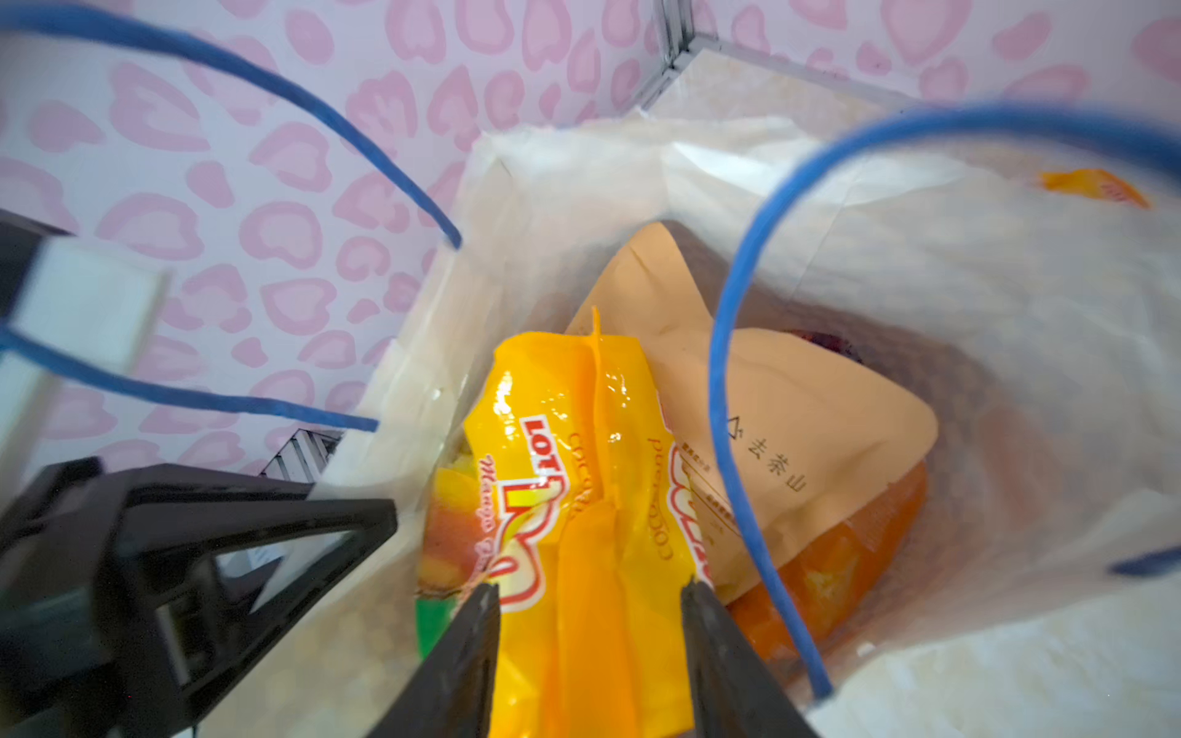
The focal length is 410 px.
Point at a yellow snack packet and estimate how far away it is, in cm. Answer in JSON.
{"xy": [596, 547], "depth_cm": 12.5}
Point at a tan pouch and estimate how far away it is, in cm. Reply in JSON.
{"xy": [830, 432], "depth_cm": 15.1}
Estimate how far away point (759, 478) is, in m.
0.157
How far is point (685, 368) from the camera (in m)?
0.182
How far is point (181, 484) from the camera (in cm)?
13.9
